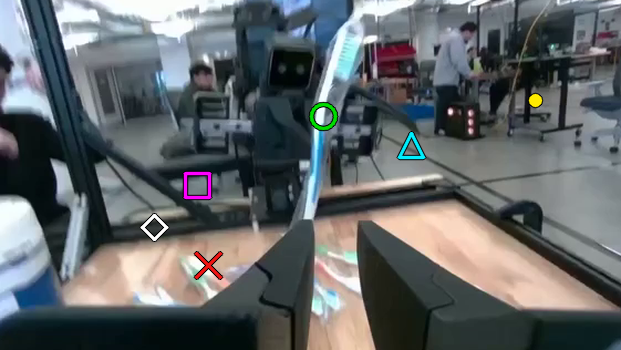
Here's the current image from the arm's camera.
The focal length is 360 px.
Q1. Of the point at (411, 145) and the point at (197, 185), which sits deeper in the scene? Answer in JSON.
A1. {"value": "point at (411, 145)"}

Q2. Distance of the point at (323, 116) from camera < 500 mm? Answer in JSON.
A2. {"value": true}

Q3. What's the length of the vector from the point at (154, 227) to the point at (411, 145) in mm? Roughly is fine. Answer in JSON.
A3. {"value_mm": 4369}

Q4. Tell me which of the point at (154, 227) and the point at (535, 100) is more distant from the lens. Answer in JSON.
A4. {"value": "point at (535, 100)"}

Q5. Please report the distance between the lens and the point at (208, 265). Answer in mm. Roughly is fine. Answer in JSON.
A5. {"value_mm": 537}

